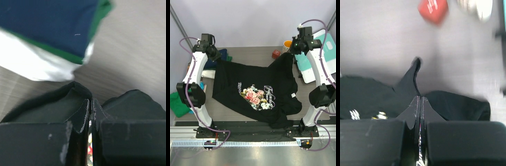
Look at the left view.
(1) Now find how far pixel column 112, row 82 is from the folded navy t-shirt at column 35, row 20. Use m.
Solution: Roughly 0.251 m.
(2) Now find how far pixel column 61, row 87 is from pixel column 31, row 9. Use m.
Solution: Roughly 0.185 m.
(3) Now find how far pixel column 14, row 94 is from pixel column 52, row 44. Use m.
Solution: Roughly 0.166 m.
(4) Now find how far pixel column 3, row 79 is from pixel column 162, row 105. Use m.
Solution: Roughly 0.508 m.
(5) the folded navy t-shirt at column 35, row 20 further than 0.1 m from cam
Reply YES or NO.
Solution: YES
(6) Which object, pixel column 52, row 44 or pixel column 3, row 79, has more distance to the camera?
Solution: Pixel column 3, row 79 sits farther back.
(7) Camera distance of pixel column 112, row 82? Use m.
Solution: The depth is 0.389 m.
